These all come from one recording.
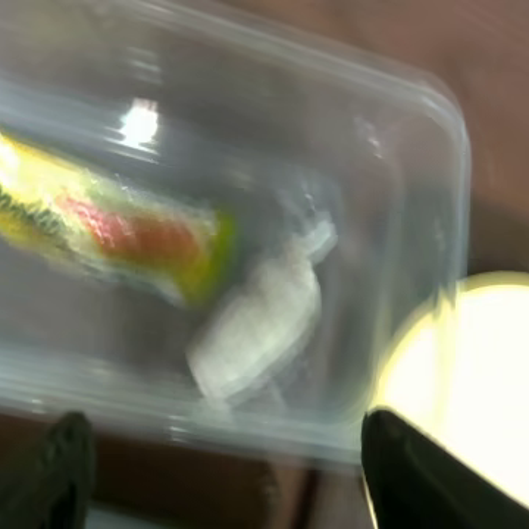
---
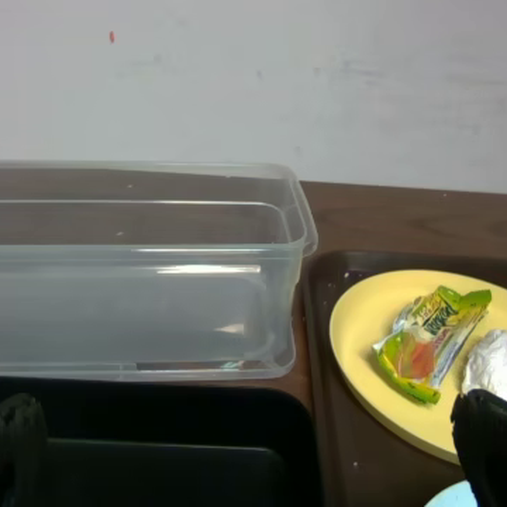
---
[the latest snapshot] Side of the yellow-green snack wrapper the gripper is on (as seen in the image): left
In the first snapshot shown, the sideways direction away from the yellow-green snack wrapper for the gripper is right.
